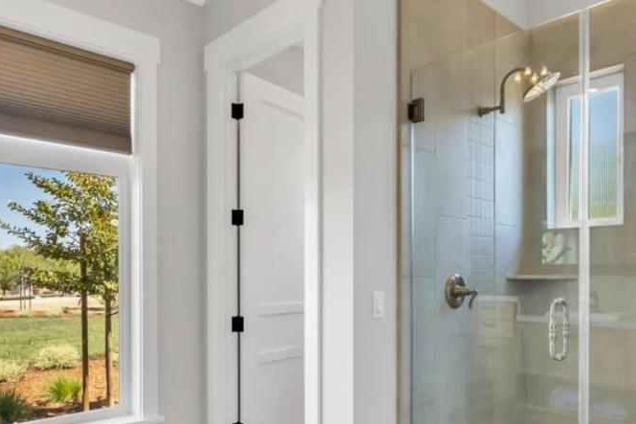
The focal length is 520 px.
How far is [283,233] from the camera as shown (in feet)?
9.61

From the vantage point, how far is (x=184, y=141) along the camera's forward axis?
271cm

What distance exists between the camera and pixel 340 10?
2114 mm

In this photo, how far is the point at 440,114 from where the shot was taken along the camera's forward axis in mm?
2331

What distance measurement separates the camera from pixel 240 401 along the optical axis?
8.54ft

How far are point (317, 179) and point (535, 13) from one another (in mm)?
1938

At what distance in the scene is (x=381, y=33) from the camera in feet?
7.15

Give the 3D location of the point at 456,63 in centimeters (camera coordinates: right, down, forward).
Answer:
(58, -62, 238)

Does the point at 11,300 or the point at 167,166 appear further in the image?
the point at 167,166

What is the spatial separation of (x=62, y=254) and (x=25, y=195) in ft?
0.99

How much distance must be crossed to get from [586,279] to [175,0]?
2309mm

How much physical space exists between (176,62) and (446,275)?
66.9 inches

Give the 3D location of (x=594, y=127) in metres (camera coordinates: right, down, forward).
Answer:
(1.07, -0.31, 2.18)

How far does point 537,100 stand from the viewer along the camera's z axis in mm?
2324

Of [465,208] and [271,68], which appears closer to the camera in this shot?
[465,208]

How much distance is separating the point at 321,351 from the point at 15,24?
186 centimetres

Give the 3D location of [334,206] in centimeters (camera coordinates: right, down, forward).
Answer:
(6, -1, 206)

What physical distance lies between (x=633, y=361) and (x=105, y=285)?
7.69 ft

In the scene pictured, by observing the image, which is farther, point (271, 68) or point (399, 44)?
point (271, 68)

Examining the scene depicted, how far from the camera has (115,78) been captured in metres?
2.51

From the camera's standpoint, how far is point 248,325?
2667 millimetres
